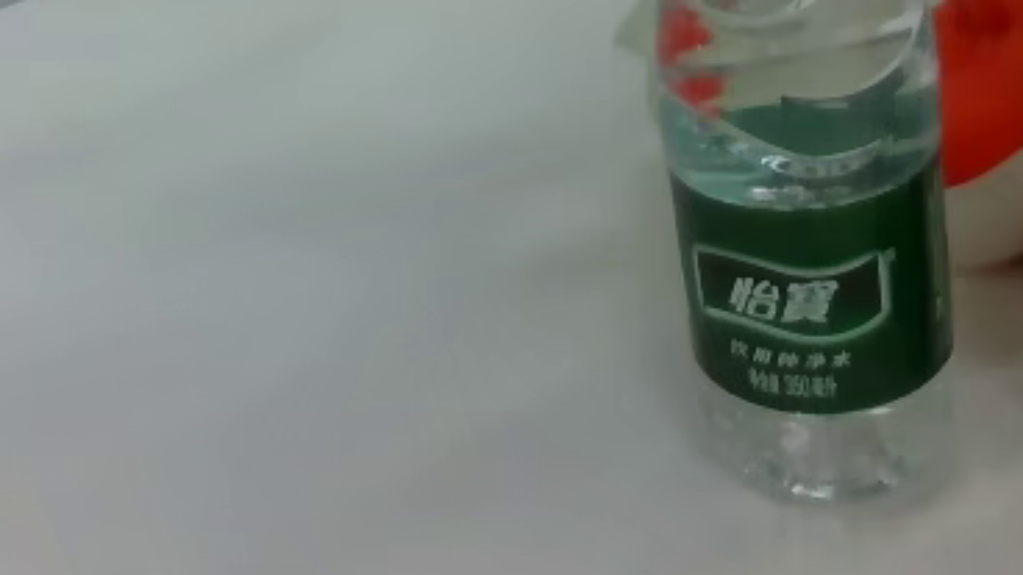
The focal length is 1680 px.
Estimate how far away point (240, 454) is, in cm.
47.3
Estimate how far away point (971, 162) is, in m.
0.450
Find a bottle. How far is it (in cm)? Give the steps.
Position in the image: (796, 34)
Endpoints: (659, 110), (937, 93)
Span in the image = √((937 - 659)² + (110 - 93)²) = 279 px
Actual span ≈ 5.7 cm
Distance = focal length · actual span / span in the image = 1680 · 5.7 / 279 = 34.3 cm
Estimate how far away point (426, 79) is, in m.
0.684
